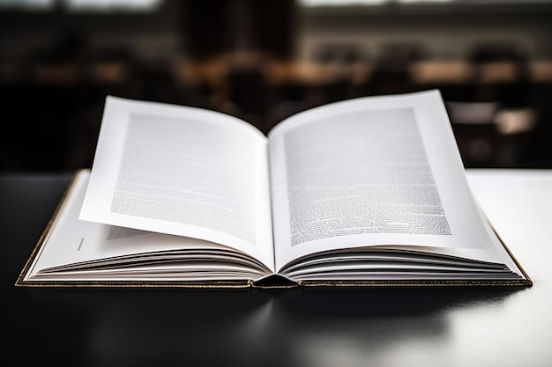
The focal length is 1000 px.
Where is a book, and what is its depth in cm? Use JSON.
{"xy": [273, 202], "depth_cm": 75.0}
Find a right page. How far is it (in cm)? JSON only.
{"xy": [375, 180], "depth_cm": 74.2}
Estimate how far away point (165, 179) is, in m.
0.732
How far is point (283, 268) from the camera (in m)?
0.682
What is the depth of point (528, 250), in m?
0.726
